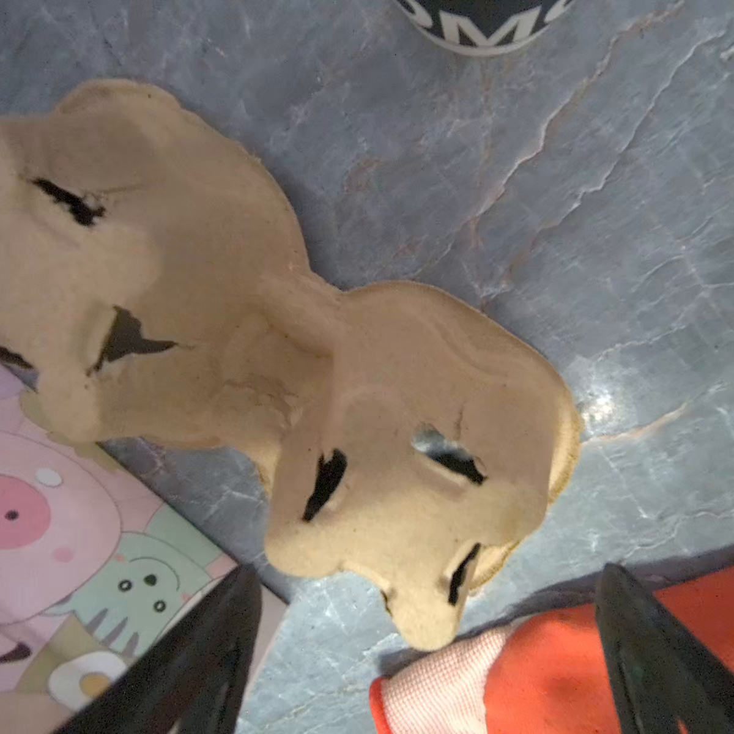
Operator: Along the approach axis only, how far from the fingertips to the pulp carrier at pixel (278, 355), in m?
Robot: approx. 0.065 meters
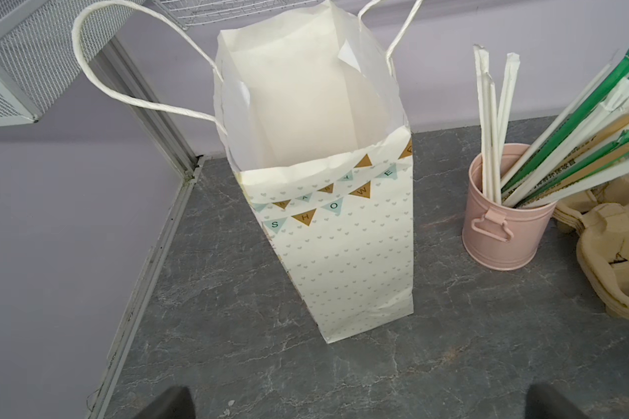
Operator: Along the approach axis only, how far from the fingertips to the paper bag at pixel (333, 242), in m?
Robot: approx. 0.172 meters
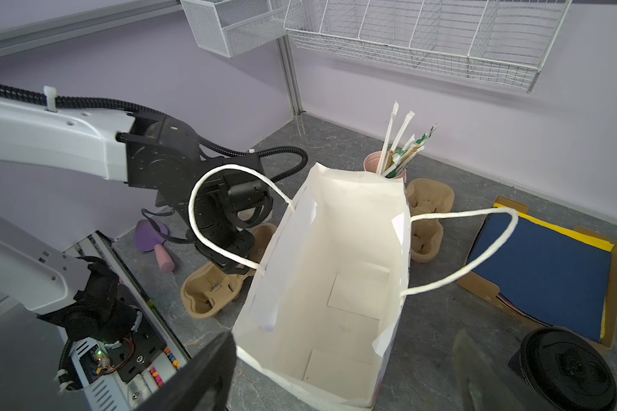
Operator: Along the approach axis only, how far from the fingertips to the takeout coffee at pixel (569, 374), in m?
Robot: approx. 0.100 meters
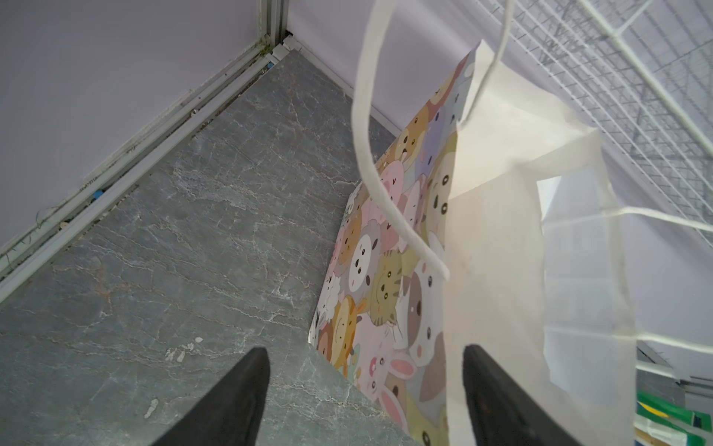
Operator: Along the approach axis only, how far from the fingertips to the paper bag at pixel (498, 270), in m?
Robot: approx. 0.129 meters
